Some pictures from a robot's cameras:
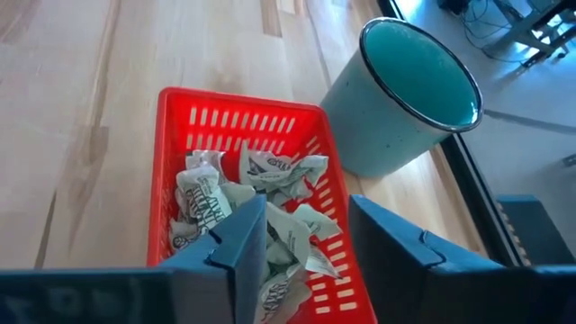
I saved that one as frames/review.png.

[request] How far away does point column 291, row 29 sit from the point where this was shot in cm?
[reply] The camera is 34.6 centimeters from point column 291, row 29.
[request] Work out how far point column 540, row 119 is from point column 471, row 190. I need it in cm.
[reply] I'd say 293.4 centimeters.
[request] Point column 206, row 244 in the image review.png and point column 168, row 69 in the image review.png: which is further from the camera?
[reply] Probably point column 168, row 69 in the image review.png.
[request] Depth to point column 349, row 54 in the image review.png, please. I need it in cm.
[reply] It's about 36.3 centimeters away.
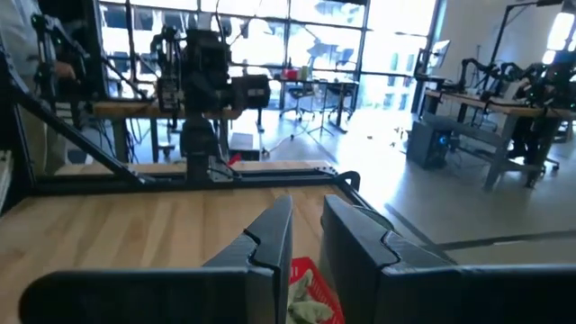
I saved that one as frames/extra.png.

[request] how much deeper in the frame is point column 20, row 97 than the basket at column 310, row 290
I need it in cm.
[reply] I'd say 19.0 centimeters.
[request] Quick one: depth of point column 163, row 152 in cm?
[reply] Somewhere near 264.7 centimeters.
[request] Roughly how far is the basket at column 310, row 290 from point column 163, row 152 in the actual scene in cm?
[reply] Close to 255.9 centimeters.
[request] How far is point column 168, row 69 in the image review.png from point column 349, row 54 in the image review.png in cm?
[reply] Roughly 21.7 centimeters.
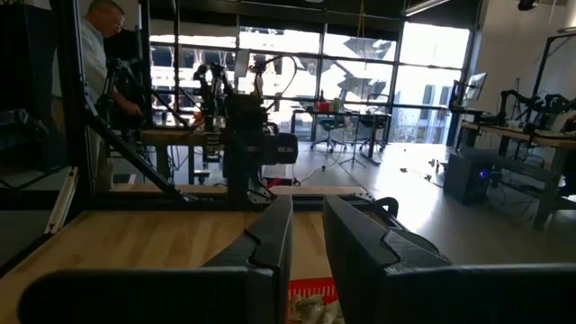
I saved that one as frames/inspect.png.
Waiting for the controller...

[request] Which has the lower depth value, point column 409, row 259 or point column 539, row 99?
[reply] The nearer one is point column 409, row 259.
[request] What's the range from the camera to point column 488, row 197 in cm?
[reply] I'd estimate 336.7 centimeters.
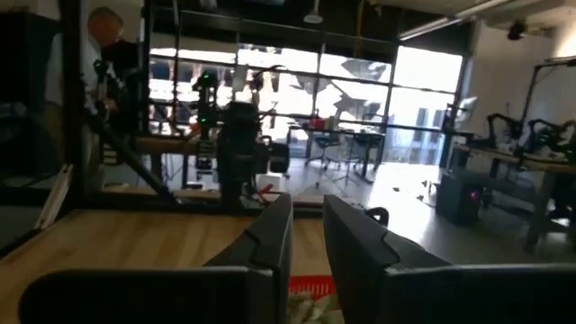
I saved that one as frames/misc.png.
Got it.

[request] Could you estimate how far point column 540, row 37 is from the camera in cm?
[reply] Its depth is about 390.5 centimeters.
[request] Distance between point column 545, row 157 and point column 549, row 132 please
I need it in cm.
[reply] Best guess: 32.7 centimeters.
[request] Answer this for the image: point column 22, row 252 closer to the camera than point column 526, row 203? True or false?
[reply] True.
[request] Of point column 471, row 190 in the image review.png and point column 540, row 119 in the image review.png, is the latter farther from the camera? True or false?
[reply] True.
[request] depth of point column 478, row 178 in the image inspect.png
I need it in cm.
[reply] Around 317.7 centimeters.
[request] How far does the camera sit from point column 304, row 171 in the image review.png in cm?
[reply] 18.7 centimeters or so.
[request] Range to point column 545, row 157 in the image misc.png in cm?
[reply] It's roughly 295.6 centimeters from the lens.
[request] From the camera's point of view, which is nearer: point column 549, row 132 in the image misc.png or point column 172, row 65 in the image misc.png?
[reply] Point column 549, row 132 in the image misc.png, by the look of it.
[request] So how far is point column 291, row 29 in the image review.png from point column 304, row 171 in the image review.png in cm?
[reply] My estimate is 22.7 centimeters.
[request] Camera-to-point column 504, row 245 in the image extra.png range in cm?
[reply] Estimated at 207.3 centimeters.
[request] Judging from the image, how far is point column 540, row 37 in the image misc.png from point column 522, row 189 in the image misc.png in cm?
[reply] Around 242.7 centimeters.
